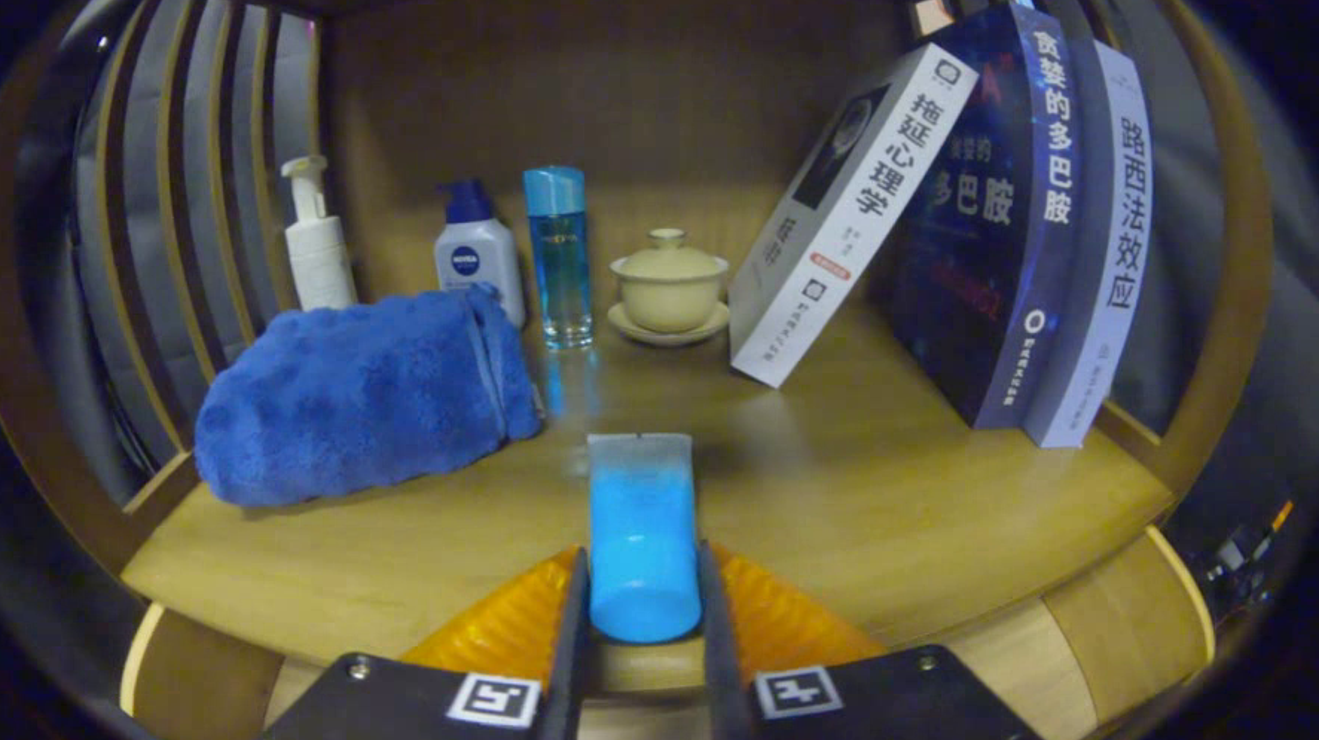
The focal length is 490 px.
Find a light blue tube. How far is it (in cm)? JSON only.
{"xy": [641, 535], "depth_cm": 13.3}
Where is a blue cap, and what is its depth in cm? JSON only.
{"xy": [469, 204], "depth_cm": 32.3}
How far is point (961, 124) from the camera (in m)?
0.205
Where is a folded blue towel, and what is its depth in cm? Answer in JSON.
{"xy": [363, 394], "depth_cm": 18.0}
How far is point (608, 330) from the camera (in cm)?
37.0
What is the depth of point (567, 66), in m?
0.319
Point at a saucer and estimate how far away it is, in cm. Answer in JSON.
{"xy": [671, 341], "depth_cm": 32.6}
